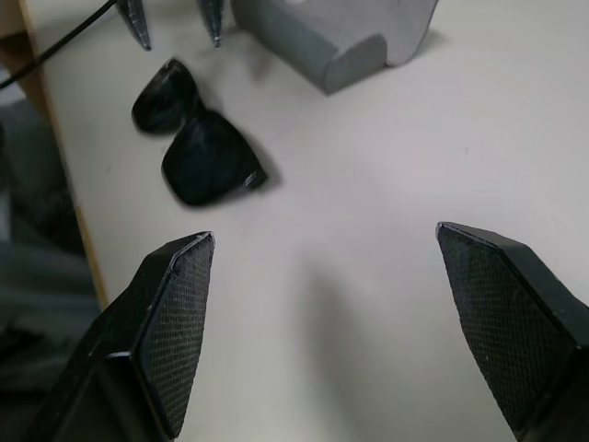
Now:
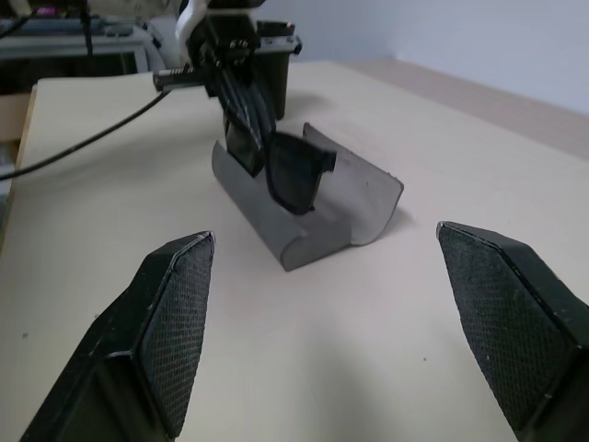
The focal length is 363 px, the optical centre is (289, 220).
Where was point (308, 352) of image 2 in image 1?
[359, 154]
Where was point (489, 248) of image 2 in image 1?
on the gripper
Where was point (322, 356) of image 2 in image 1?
[372, 156]
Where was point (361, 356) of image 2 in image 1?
[407, 153]
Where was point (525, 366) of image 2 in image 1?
on the gripper
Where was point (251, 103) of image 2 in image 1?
out of view
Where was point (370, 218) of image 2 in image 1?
[403, 40]
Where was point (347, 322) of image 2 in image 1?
[391, 130]
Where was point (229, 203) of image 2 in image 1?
[258, 44]
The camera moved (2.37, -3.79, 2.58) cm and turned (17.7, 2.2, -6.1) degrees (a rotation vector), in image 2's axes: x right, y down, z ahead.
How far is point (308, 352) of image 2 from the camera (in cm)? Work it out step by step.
Match in image 1: (359, 154)
Lens distortion: small
Without the rotation = (359, 154) rotated by (-17.7, -2.2, 6.1) degrees = (345, 274)
Disparity in y = 274 - 352 = -78 px
Pixels from centre = 274 - 220 = 54 px
Depth = (focal length · move down - pixels from centre · move ahead) / disparity = (363 · (-3.79) - 54 · 2.58) / (-78) = (-1375.77 - 139.32) / (-78) = -1515.09 / (-78) = 19.4 cm
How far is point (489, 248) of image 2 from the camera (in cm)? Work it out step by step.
Match in image 1: it moves with the camera, so can't triangulate
Depth by eye ≈ 7.6 cm
